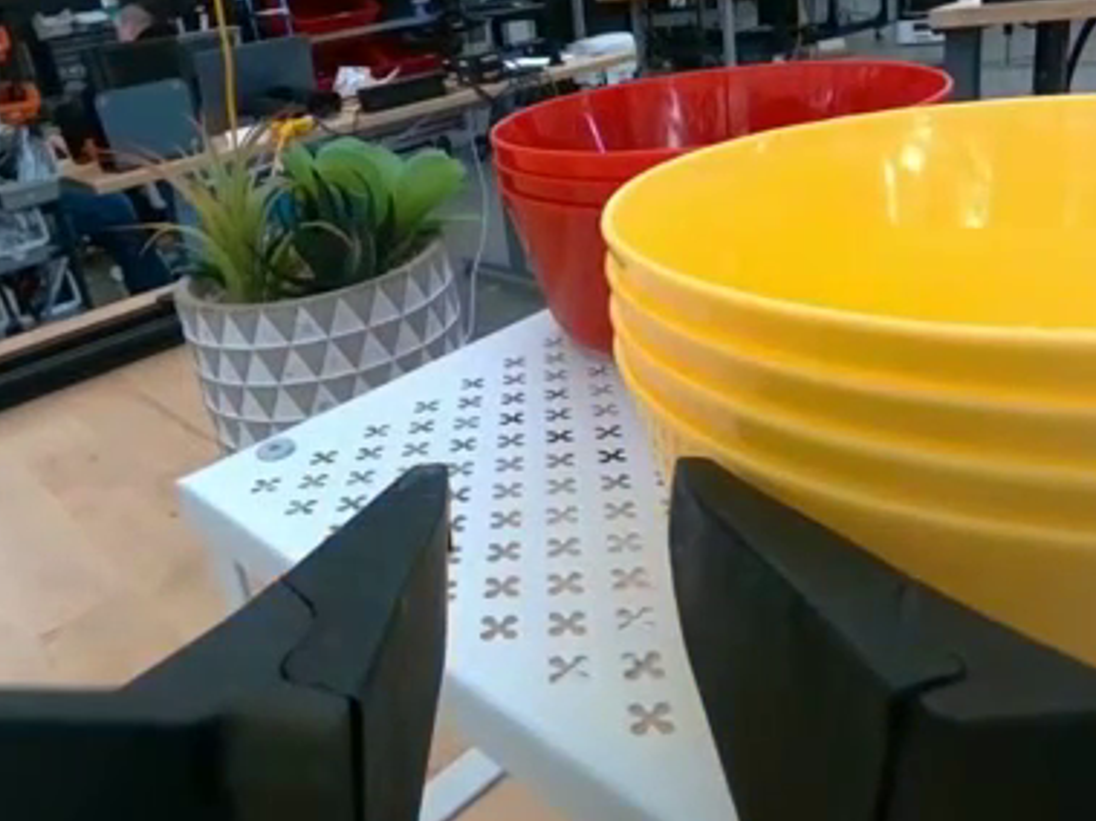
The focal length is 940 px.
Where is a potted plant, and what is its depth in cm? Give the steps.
Location: (319, 304)
Edge pixels: (179, 306), (451, 270)
Apparent size = sqrt((451 - 179)^2 + (306 - 270)^2) = 274 px
Real size: about 12.1 cm
Distance from the camera = focal length * real size / apparent size = 940 * 12.1 / 274 = 41.5 cm
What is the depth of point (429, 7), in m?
4.70
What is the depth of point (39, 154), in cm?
212.8
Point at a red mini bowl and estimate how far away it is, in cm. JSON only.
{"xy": [608, 131], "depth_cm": 29.2}
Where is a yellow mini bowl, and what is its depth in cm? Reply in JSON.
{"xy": [1039, 432], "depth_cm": 8.0}
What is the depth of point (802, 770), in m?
0.07
